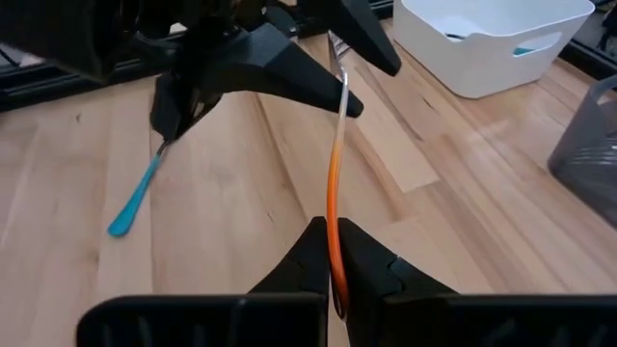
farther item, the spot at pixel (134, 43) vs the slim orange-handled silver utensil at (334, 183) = The spot at pixel (134, 43)
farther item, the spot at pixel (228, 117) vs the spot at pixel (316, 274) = The spot at pixel (228, 117)
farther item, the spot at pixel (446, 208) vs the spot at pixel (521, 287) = The spot at pixel (446, 208)
